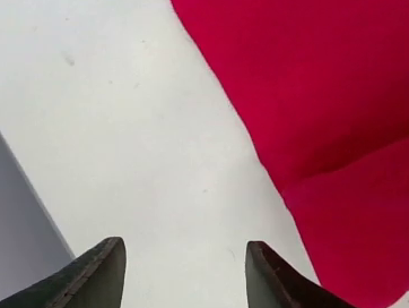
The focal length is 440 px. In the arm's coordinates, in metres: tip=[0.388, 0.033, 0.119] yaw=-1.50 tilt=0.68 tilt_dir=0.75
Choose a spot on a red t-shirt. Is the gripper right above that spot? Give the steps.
Red t-shirt: at (387, 87)
Where the gripper would land: (280, 165)
Error right in the image ≈ 0.048 m
Error up in the image ≈ 0.044 m
Image right, in the arm's axes = (cos(yaw), sin(yaw)) = (cos(-1.50), sin(-1.50)) = (0.071, -0.997)
Image up, in the arm's axes = (-sin(yaw), cos(yaw)) = (0.997, 0.071)
Move = error right * image right + error up * image up = 0.048 * (0.071, -0.997) + 0.044 * (0.997, 0.071) = (0.047, -0.045) m
New position = tip + move = (0.388, 0.033) + (0.047, -0.045) = (0.435, -0.012) m
Length of the move = sqrt(0.047^2 + (-0.045)^2) = 0.065 m
Lined up (within 0.02 m)? 0.065 >= 0.02, so no
